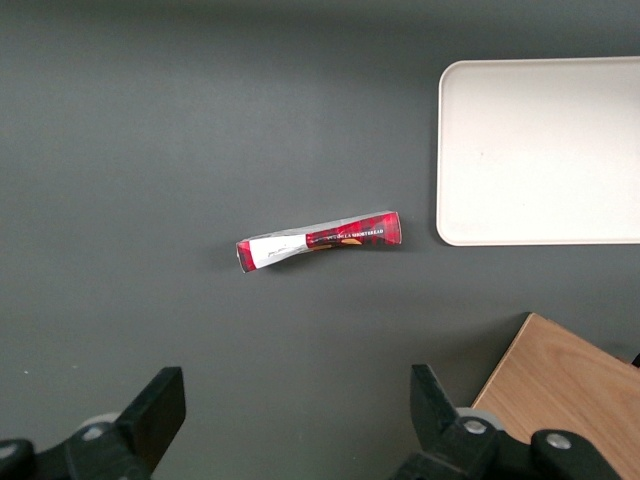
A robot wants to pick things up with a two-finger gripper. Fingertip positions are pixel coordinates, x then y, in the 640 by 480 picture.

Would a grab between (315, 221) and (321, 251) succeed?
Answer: Yes

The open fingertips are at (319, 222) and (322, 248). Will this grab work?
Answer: Yes

